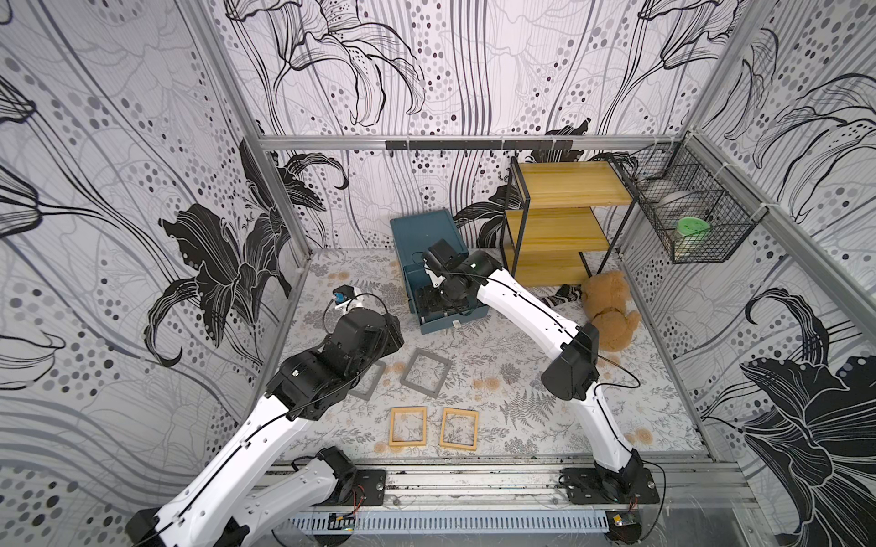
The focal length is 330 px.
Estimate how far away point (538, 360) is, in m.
0.955
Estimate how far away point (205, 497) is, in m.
0.387
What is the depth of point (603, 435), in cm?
61.5
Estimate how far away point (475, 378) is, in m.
0.917
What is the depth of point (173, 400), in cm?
68.7
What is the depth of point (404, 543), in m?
0.690
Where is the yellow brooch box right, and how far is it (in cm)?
(460, 427), 84.0 cm
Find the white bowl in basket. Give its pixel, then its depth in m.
(668, 198), 0.834 m
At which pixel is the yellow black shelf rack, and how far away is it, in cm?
(562, 221), 108.2 cm
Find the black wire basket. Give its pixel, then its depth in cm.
(694, 202), 80.2 cm
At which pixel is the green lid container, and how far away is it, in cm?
(687, 225), 80.9 cm
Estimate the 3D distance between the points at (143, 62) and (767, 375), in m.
1.368
